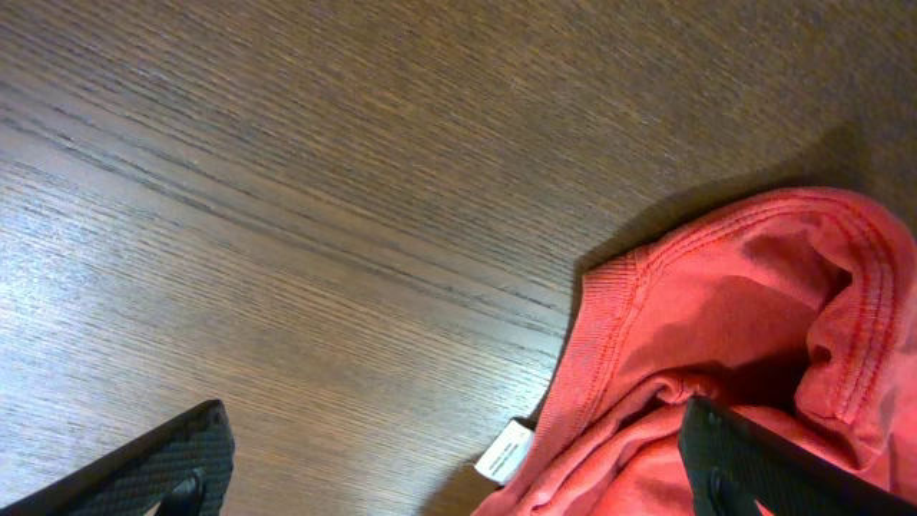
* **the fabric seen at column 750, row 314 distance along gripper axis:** 0.084 metres
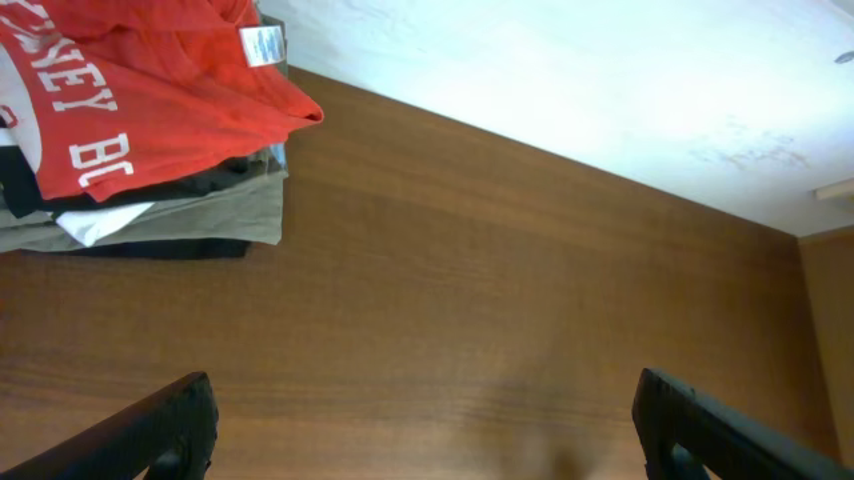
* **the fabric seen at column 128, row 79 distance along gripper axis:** 0.321 metres
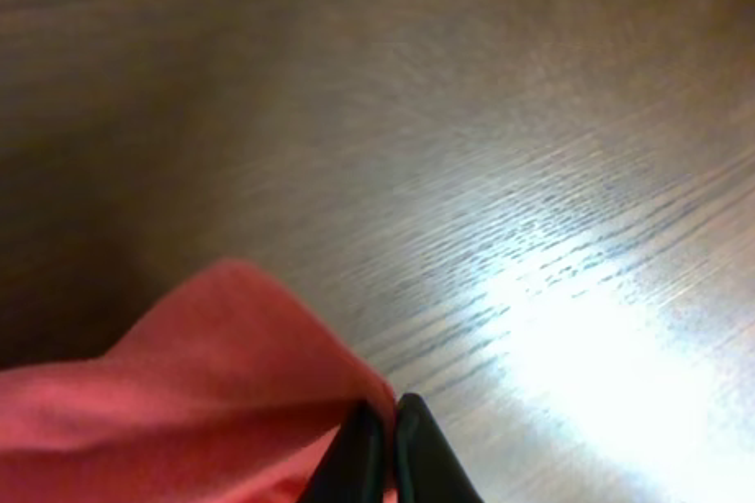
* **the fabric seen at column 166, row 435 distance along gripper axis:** 0.038 metres
